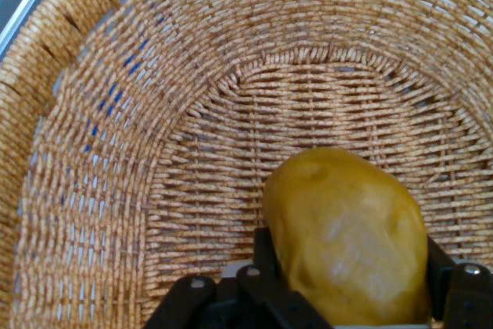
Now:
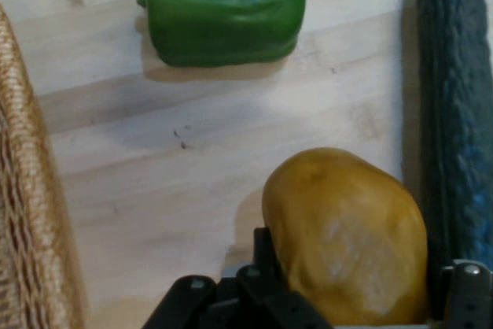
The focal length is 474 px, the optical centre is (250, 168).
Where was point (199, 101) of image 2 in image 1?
out of view
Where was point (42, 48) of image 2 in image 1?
out of view
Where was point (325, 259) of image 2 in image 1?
moved
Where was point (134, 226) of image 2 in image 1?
out of view
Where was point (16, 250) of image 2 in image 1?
out of view
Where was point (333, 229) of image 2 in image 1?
moved
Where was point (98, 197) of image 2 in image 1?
out of view
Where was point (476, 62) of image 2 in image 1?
out of view
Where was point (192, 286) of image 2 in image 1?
on the gripper
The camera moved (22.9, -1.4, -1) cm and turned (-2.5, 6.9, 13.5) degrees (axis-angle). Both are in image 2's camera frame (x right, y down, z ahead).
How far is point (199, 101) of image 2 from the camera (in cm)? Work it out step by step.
In image 1: out of view, so can't triangulate
Estimated depth ~ 27.1 cm
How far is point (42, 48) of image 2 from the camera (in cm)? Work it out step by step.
In image 1: out of view, so can't triangulate
Estimated depth ~ 28.0 cm
